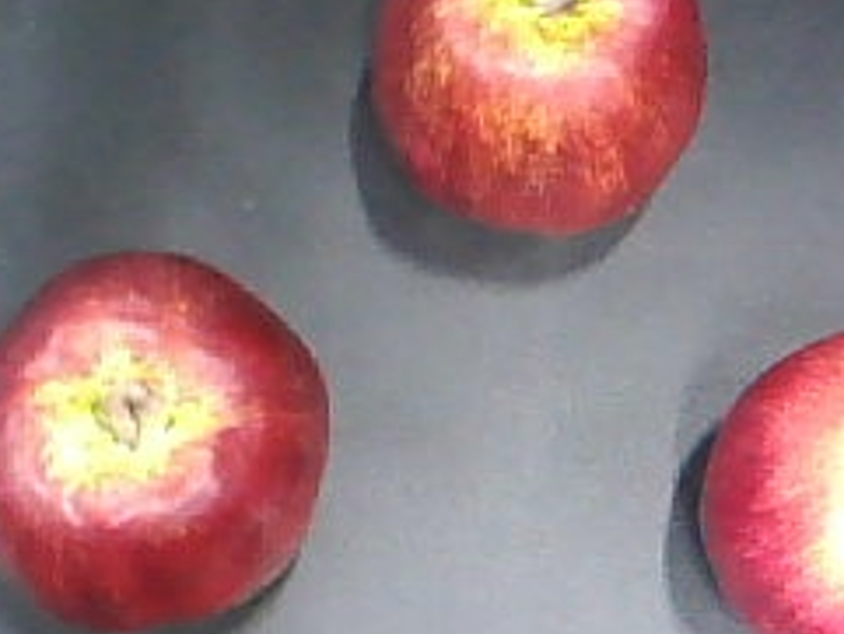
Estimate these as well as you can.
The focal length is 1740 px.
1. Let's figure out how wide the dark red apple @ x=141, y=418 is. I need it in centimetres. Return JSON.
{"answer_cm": 7.1}
